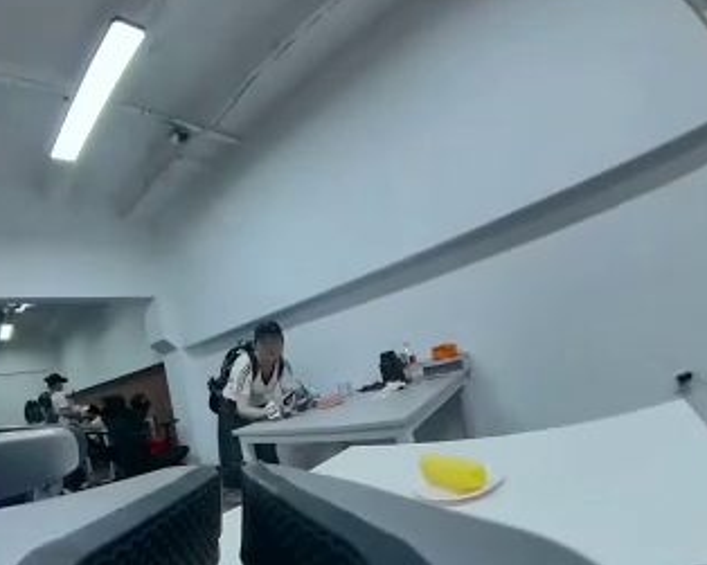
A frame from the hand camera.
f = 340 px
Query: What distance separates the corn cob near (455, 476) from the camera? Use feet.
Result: 1.9 ft.
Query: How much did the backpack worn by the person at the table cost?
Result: The photo can't tell me what the backpack cost.
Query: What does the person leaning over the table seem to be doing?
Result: Handling items on the table
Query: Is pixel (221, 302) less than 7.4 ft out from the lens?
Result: No.
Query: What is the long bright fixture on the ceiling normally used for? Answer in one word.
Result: Lighting
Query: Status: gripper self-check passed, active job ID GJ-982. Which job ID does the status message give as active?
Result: GJ-982
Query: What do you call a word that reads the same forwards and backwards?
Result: A palindrome
